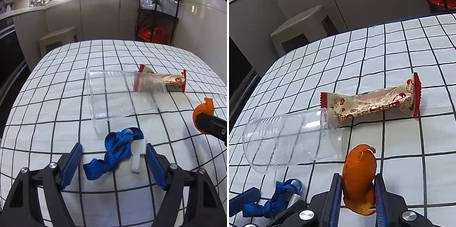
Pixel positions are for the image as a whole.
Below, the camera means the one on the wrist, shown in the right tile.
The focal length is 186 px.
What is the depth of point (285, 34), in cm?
76.0
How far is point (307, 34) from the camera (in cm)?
76.0
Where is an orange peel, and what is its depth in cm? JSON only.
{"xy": [360, 177], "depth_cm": 11.3}
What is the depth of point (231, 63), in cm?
62.2
